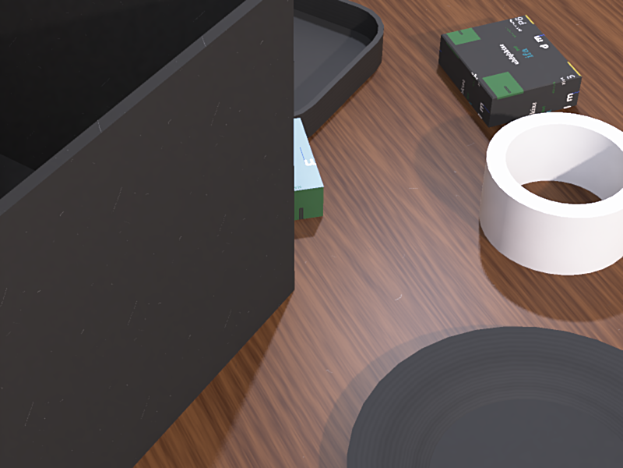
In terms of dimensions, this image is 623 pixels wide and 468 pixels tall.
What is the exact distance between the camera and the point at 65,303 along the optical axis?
54.3 cm

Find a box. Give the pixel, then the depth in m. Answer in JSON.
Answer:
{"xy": [508, 70], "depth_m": 0.872}

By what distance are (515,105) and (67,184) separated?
43.3 cm

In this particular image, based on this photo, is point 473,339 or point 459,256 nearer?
point 473,339

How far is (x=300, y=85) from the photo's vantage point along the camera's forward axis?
35.29 inches

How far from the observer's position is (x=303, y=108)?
84.2 centimetres

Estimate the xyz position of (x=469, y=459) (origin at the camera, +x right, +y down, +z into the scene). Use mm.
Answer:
(84, 119, 662)

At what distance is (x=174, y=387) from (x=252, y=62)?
182mm

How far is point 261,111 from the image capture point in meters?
0.629

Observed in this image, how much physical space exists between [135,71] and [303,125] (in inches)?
6.70

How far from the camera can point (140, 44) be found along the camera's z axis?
0.689 meters

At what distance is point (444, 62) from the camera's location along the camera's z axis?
910mm

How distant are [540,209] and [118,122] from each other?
305 millimetres

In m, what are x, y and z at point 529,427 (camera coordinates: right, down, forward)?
(0.118, 0.105, 0.677)

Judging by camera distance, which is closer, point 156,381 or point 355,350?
point 156,381

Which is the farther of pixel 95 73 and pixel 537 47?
pixel 537 47

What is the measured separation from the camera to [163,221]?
588 millimetres

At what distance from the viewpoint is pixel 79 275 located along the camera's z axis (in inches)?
21.43
